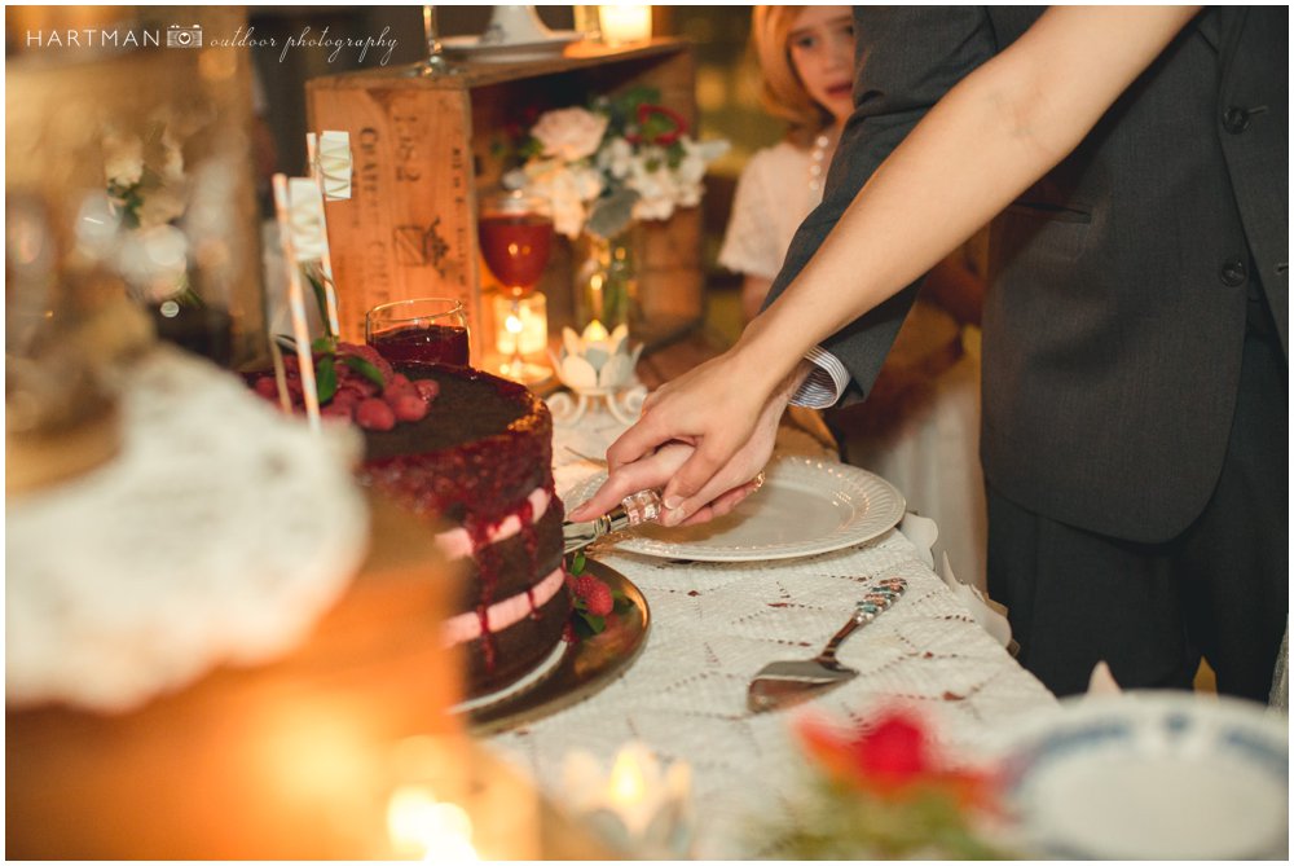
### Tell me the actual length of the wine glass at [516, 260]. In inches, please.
About 8.6 in.

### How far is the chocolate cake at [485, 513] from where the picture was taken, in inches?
49.0 in.

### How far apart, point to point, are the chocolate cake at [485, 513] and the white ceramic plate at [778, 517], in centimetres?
Roughly 42.3 cm.

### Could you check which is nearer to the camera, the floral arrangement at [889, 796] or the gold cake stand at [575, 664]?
Pretty sure it's the floral arrangement.

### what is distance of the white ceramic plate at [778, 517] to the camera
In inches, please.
The camera is 63.4 in from the white ceramic plate at [778, 517].

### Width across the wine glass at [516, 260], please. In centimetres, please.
Maybe 7.1 cm.

